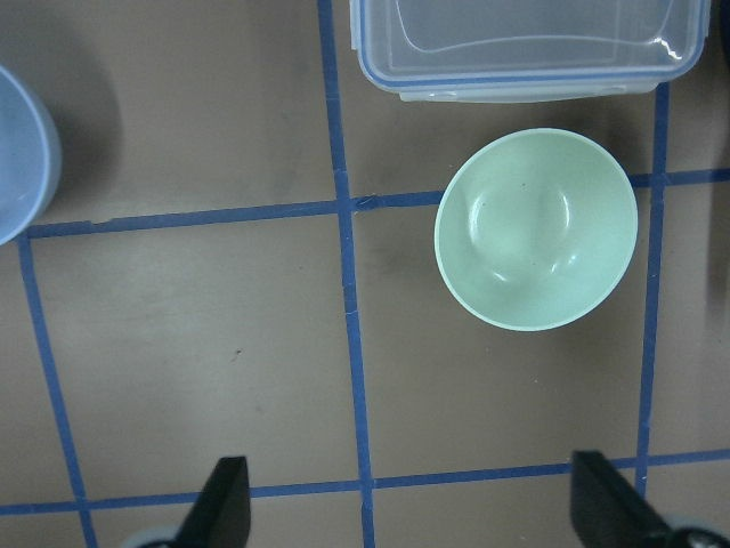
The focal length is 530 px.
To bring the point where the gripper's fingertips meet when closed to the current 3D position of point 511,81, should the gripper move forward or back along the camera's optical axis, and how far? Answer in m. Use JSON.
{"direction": "forward", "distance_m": 0.148}

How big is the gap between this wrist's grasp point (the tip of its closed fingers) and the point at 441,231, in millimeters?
219

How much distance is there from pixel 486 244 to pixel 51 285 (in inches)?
13.32

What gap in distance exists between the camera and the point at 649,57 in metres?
0.31

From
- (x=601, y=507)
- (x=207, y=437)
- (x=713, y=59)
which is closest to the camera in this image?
(x=601, y=507)

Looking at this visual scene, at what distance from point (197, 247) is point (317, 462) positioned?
20.7 centimetres

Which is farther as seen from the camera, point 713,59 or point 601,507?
point 713,59

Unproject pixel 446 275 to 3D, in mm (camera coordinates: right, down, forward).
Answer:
(50, 4, 355)

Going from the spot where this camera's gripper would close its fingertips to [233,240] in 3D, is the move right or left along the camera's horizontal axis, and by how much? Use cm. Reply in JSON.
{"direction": "left", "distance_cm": 11.7}

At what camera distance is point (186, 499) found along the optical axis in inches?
17.95

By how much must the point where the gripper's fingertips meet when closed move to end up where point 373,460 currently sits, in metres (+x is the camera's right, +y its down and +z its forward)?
(-0.009, 0.102, 0.290)

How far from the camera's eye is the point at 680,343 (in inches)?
16.89

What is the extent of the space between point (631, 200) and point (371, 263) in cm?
18.6

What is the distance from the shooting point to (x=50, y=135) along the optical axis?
348 millimetres

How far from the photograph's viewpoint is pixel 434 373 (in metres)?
0.43

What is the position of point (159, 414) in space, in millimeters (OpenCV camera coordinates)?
(-176, 120, 437)

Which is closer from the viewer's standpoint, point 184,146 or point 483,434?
point 184,146

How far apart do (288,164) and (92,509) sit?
1.133 ft

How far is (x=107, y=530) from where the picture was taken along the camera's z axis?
46.2 centimetres

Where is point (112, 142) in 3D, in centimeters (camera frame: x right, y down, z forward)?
(-19.0, -9.4, 38.6)

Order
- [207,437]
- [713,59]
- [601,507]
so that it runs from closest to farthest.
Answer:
[601,507] < [713,59] < [207,437]

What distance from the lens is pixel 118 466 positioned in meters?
0.45

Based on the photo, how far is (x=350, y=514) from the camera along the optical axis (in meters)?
0.46

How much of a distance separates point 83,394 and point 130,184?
179mm

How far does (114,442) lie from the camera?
17.40 inches

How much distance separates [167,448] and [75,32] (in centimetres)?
32.8

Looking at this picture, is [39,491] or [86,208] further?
[39,491]
